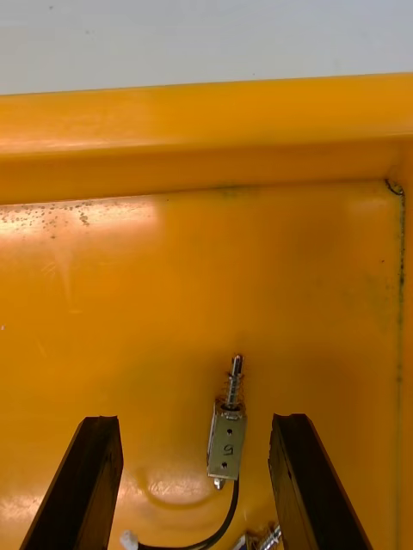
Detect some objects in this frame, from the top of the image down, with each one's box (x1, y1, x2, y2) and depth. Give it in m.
- yellow plastic bin: [0, 75, 413, 550], 0.150 m
- metal solenoid: [207, 355, 247, 490], 0.145 m

